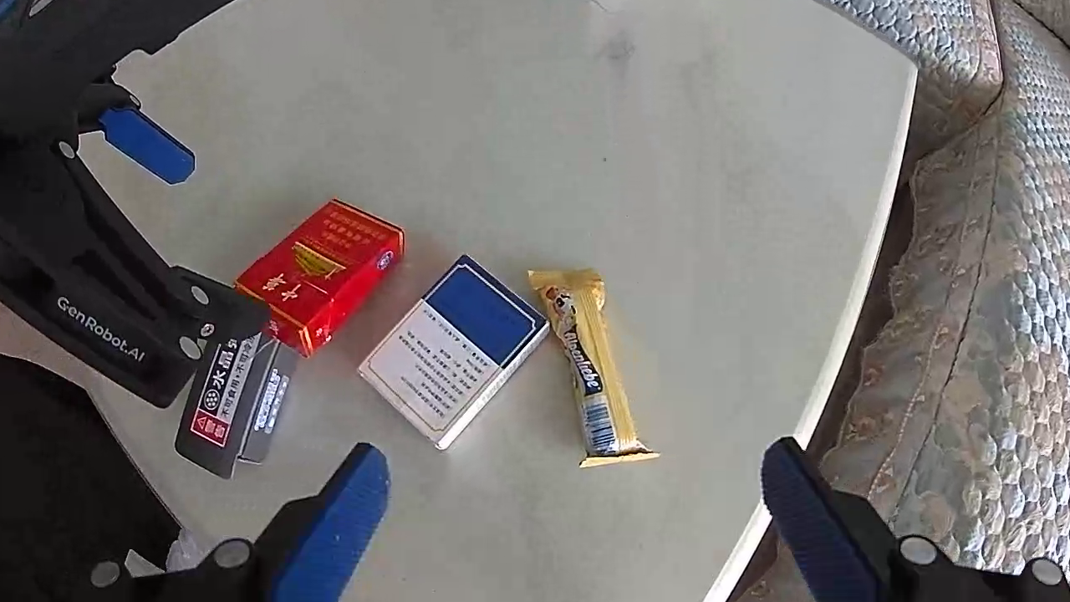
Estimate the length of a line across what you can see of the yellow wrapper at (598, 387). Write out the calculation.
True size: about 10.2 cm
Edge pixels: (566, 271), (619, 461)
Size in the image = sqrt((619 - 566)^2 + (461 - 271)^2) = 197 px
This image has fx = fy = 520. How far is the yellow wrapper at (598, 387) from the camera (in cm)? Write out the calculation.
Depth = focal length * true size / size in the image = 520 * 10.2 / 197 = 26.9 cm
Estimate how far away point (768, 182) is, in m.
0.33
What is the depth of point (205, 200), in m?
0.30
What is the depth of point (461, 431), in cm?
25.5
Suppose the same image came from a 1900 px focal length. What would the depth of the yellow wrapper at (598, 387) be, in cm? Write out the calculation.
Depth = focal length * true size / size in the image = 1900 * 10.2 / 197 = 98.4 cm
